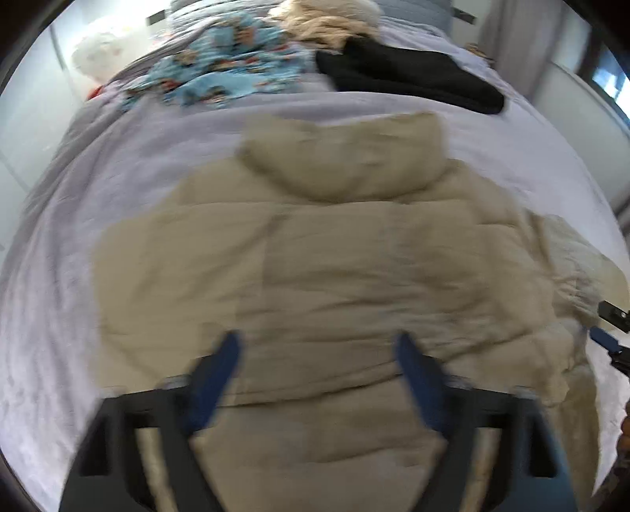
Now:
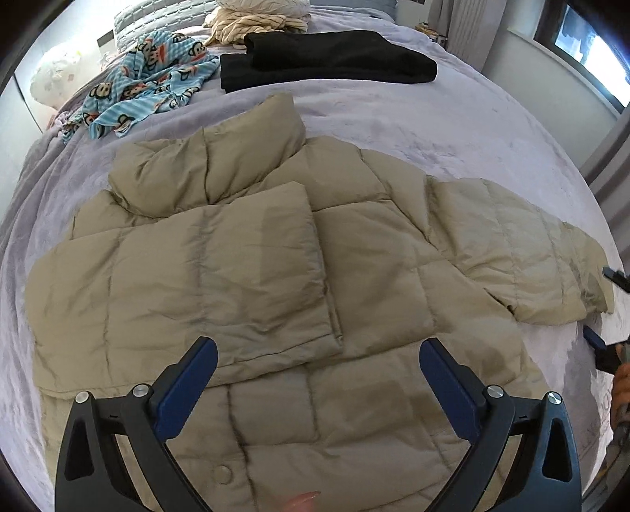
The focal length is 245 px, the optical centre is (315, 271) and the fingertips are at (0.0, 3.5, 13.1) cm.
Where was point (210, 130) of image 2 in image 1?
[370, 128]
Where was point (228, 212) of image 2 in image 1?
[415, 213]
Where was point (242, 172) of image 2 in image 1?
[413, 177]
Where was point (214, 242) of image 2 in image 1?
[408, 237]
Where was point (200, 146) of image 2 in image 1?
[370, 142]
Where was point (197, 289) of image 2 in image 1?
[397, 279]
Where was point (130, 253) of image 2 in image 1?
[310, 233]
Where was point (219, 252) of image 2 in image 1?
[414, 248]
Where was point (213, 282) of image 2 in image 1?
[409, 275]
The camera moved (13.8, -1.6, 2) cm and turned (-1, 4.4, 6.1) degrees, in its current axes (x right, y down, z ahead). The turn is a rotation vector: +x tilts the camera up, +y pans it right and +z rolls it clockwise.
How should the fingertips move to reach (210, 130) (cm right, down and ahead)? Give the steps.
Match in image 1: (370, 128)
Lens distortion: too large to triangulate
Depth ≈ 20.9 cm
Right of the camera ≈ -11.2 cm
Down from the camera ≈ -14.9 cm
From the fingertips = (right, down, depth) − fingertips = (-11.2, -14.9, 20.9) − (0.0, 3.5, 13.1) = (-11.2, -18.4, 7.8) cm
Would the fingertips close on that exact spot? no
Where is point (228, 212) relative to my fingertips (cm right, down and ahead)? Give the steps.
Match in image 1: (415, 213)
Lens distortion: too large to triangulate
Depth ≈ 18.5 cm
Right of the camera ≈ -7.0 cm
Down from the camera ≈ -4.8 cm
From the fingertips = (right, down, depth) − fingertips = (-7.0, -4.8, 18.5) − (0.0, 3.5, 13.1) = (-7.0, -8.3, 5.4) cm
Would the fingertips close on that exact spot? no
